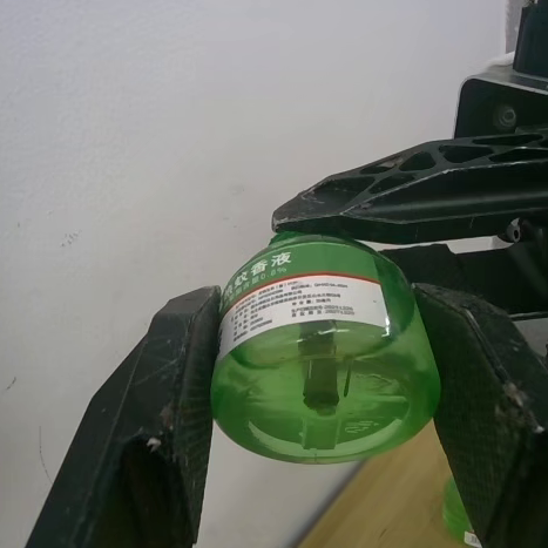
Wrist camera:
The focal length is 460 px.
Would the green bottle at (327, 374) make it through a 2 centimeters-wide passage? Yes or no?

no

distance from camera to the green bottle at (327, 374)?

~7.5 centimeters

